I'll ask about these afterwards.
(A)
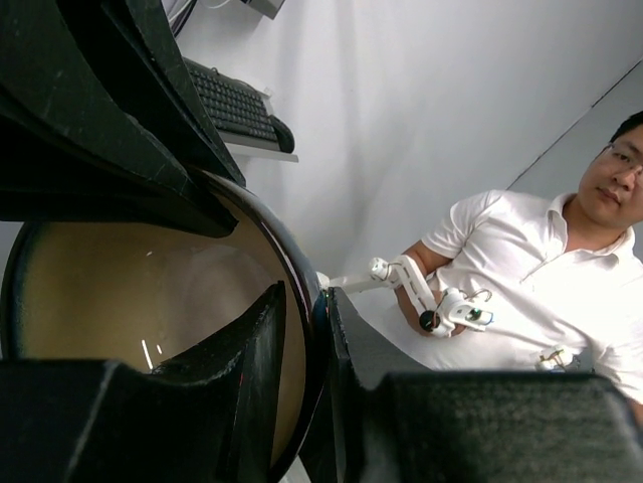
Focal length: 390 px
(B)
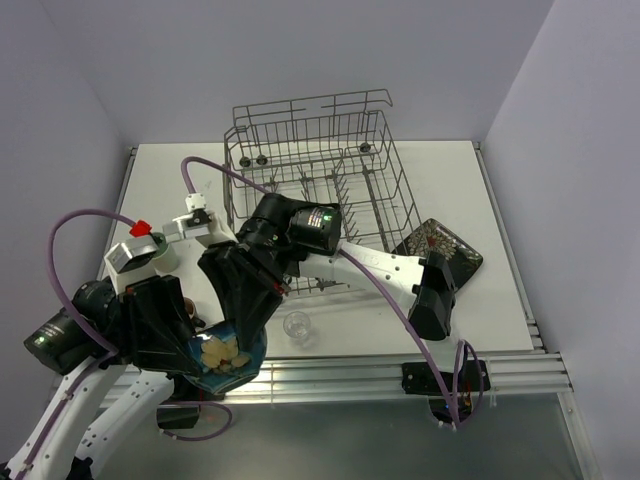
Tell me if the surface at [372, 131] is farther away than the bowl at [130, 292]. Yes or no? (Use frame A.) yes
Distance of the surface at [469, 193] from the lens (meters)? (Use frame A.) ~2.00 metres
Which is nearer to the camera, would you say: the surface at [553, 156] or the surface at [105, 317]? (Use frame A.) the surface at [105, 317]
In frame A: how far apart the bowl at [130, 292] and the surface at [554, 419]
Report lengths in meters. ~0.18 metres
